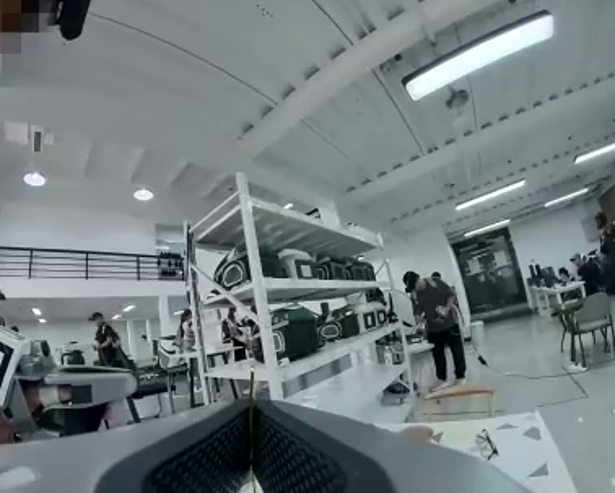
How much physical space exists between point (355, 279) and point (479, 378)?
2334 millimetres

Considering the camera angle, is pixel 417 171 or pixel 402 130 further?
pixel 417 171

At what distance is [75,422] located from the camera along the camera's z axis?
0.148 metres

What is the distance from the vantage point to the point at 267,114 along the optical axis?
1.950 metres

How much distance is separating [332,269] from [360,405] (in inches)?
36.97

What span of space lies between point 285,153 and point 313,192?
60.6cm

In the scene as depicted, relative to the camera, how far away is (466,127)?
8.651 feet

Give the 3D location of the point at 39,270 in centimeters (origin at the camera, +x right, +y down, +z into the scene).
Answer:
(-635.8, 36.0, 379.2)

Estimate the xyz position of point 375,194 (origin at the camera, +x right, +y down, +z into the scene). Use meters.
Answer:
(0.961, -0.742, 3.528)

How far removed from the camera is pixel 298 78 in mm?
1716

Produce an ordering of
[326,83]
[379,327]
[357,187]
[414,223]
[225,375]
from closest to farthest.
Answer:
[225,375] < [326,83] < [379,327] < [357,187] < [414,223]

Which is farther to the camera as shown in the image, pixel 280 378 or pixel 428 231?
pixel 428 231

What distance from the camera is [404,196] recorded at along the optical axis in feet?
13.615

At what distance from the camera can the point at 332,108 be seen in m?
2.082

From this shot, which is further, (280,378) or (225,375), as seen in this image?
(225,375)

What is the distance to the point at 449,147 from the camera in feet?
9.542

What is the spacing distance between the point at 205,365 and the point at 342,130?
236.7 centimetres

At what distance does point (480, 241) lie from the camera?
16.689 ft

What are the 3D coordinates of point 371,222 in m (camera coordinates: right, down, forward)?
(1.154, -0.445, 4.478)

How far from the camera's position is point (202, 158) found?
6.187ft

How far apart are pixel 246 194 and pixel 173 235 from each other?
6.806 metres

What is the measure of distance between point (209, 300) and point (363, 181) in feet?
9.311

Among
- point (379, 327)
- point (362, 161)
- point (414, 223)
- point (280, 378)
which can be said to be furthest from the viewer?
point (414, 223)
